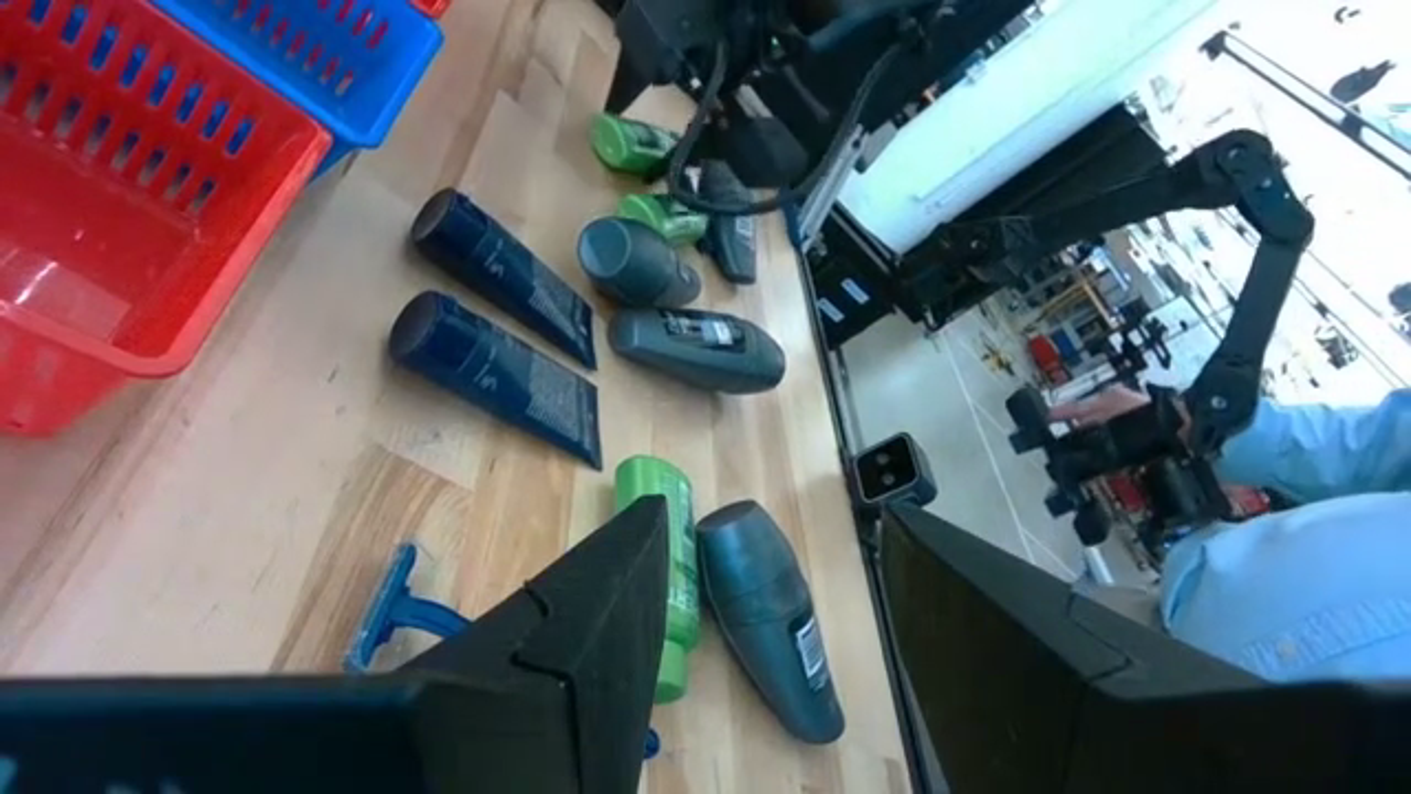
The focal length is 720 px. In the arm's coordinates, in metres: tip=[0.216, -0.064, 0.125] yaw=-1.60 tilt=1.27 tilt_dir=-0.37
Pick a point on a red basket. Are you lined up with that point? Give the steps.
Red basket: at (159, 155)
Spot straight below the gripper: (373, 733)
Error right in the image ≈ -0.115 m
Error up in the image ≈ 0.132 m
Image right, in the arm's axes = (cos(yaw), sin(yaw)) = (cos(-1.60), sin(-1.60)) = (-0.029, -1.000)
Image up, in the arm's axes = (-sin(yaw), cos(yaw)) = (1.000, -0.029)
Move = error right · image right + error up · image up = -0.115 · (-0.029, -1.000) + 0.132 · (1.000, -0.029) = (0.135, 0.111) m
New position = tip + move = (0.216, -0.064) + (0.135, 0.111) = (0.351, 0.047) m
Length of the move = √(0.135² + 0.111²) = 0.175 m
Lined up (within 0.02 m)? 0.175 ≥ 0.02, so no
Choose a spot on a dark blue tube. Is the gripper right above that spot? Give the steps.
Dark blue tube: at (448, 342)
Spot straight below the gripper: (373, 733)
Error right in the image ≈ -0.021 m (measured in the arm's xy plane; from this camera angle, the point appears right of the landing spot)
Error up in the image ≈ 0.120 m
Image right, in the arm's axes = (cos(yaw), sin(yaw)) = (cos(-1.60), sin(-1.60)) = (-0.029, -1.000)
Image up, in the arm's axes = (-sin(yaw), cos(yaw)) = (1.000, -0.029)
Move = error right · image right + error up · image up = -0.021 · (-0.029, -1.000) + 0.120 · (1.000, -0.029) = (0.121, 0.018) m
New position = tip + move = (0.216, -0.064) + (0.121, 0.018) = (0.337, -0.046) m
Length of the move = √(0.121² + 0.018²) = 0.122 m
Lined up (within 0.02 m)? 0.122 ≥ 0.02, so no
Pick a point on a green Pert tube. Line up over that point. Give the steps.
Green Pert tube: at (649, 475)
Spot straight below the gripper: (373, 733)
Error right in the image ≈ 0.073 m
Error up in the image ≈ 0.118 m
Image right, in the arm's axes = (cos(yaw), sin(yaw)) = (cos(-1.60), sin(-1.60)) = (-0.029, -1.000)
Image up, in the arm's axes = (-sin(yaw), cos(yaw)) = (1.000, -0.029)
Move = error right · image right + error up · image up = 0.073 · (-0.029, -1.000) + 0.118 · (1.000, -0.029) = (0.116, -0.076) m
New position = tip + move = (0.216, -0.064) + (0.116, -0.076) = (0.332, -0.140) m
Length of the move = √(0.116² + (-0.076)²) = 0.139 m
Lined up already (within 0.02 m)? 0.139 ≥ 0.02, so no
